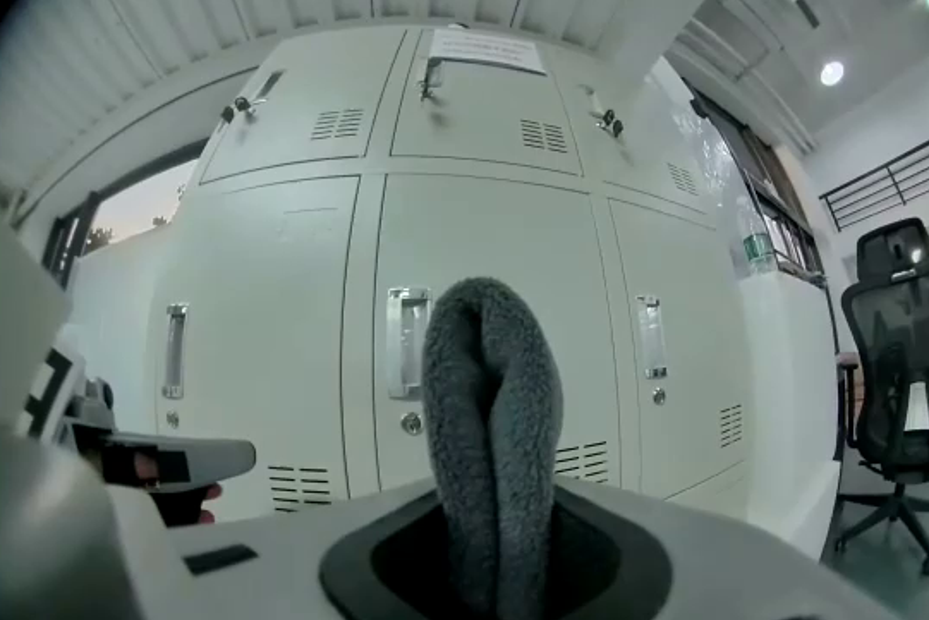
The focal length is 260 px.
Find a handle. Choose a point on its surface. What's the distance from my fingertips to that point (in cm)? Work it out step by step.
Where the fingertips would meet: at (481, 466), depth ≈ 10.7 cm
Handle: at (411, 304), depth ≈ 24.5 cm
Forward = object depth - fingertip depth = 24.5 - 10.7 = 13.8 cm
Right of the fingertips ≈ -7.8 cm
Down from the fingertips ≈ -9.3 cm
Distance = sqrt(forward^2 + right^2 + down^2) = sqrt(13.8^2 + (-7.8)^2 + (-9.3)^2) = 18.4 cm
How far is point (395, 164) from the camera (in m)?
0.262
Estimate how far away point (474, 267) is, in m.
0.265
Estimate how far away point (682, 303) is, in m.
0.327
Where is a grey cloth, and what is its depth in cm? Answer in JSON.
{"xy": [490, 371], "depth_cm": 8.0}
